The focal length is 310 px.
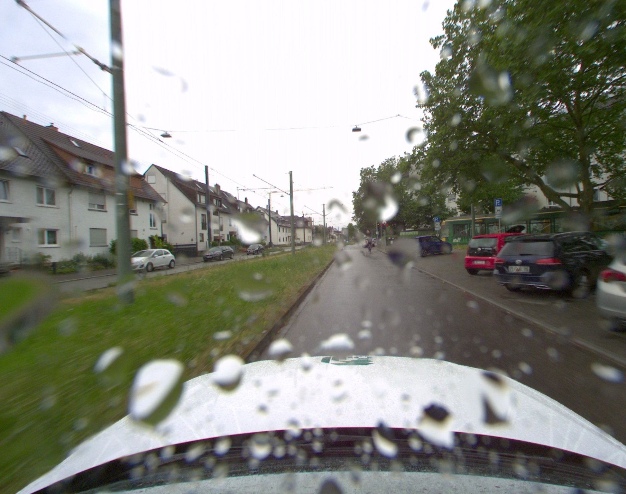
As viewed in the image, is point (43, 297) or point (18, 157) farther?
point (18, 157)

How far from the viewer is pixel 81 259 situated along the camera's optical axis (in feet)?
81.7

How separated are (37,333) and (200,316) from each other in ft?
7.60

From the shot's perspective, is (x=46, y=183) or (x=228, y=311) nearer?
(x=228, y=311)

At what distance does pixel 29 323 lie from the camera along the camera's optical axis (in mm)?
5652

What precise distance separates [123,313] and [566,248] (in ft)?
30.1

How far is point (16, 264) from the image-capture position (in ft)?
70.2

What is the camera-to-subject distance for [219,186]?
197ft

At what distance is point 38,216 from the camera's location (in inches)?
896

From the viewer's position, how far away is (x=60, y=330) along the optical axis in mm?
5418

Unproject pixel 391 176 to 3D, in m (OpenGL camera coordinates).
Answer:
(17.31, 15.07, -65.90)

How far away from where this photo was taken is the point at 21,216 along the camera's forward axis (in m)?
21.7

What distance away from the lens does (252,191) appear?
2595 centimetres

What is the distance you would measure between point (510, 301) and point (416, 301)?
2073mm

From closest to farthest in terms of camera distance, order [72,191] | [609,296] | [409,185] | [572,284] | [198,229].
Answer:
[609,296] → [572,284] → [72,191] → [198,229] → [409,185]

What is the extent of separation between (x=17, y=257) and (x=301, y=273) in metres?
20.4

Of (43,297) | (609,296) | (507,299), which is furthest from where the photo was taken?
(43,297)

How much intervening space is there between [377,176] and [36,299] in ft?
231

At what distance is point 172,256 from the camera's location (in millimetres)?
24082

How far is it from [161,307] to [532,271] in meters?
7.89

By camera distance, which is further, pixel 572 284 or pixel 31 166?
pixel 31 166

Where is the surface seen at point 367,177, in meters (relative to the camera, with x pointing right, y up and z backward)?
(13.41, 16.63, -73.55)

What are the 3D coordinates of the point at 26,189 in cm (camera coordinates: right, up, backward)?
(-1841, 371, -2206)
